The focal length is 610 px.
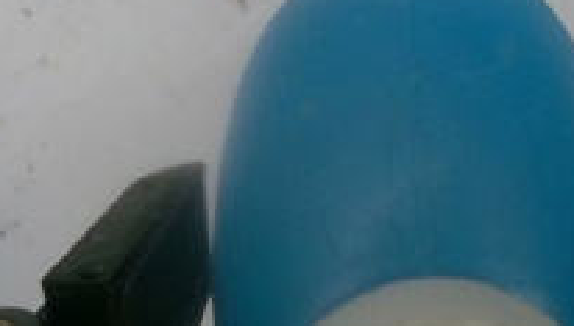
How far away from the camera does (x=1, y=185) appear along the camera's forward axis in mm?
261

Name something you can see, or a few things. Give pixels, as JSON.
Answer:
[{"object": "bottle", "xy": [430, 176]}]

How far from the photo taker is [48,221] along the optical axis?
26.2cm

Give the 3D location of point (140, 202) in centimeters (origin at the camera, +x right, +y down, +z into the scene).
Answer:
(-2.2, 0.6, 9.6)

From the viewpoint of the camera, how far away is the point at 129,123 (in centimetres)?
25.0

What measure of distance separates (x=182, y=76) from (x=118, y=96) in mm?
27

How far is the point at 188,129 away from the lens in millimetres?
248

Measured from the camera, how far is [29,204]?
10.28 inches

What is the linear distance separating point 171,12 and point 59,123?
0.213 ft

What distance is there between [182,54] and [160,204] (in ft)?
0.51

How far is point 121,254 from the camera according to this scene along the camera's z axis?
0.08 meters

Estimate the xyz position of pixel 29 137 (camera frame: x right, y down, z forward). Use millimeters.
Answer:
(-104, -10, 255)

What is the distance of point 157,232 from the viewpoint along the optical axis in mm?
88

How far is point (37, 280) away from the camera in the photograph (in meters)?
0.27
